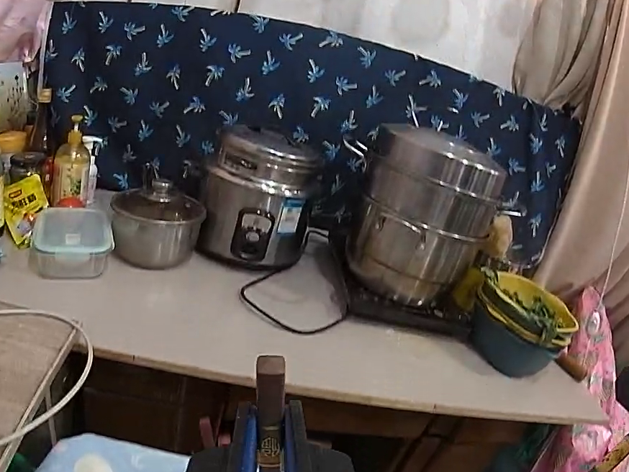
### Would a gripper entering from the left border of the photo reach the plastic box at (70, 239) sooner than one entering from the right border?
yes

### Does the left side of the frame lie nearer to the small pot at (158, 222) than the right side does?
yes

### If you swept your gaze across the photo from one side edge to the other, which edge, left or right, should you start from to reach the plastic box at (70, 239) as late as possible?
right

